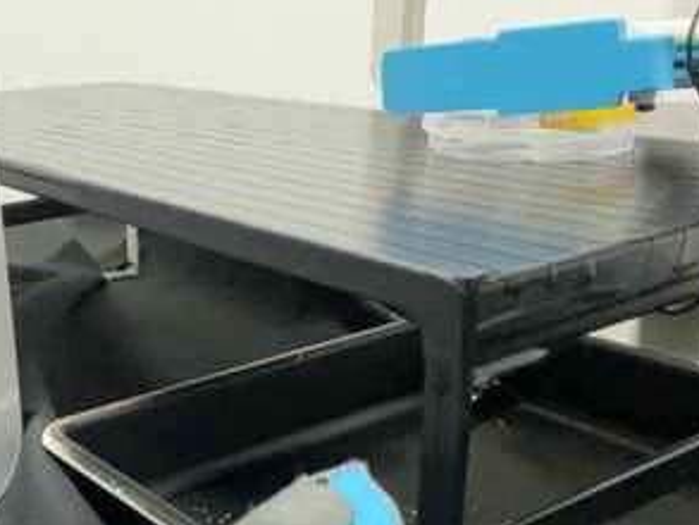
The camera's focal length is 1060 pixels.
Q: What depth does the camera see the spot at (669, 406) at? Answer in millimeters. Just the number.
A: 519
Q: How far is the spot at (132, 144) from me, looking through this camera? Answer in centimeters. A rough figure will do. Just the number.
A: 48
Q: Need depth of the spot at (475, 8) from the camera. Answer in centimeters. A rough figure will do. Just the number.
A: 101
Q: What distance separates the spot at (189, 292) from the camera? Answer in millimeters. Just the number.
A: 752
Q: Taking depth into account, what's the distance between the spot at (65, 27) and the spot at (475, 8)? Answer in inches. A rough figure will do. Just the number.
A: 15
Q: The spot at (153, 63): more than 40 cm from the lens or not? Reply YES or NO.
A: YES
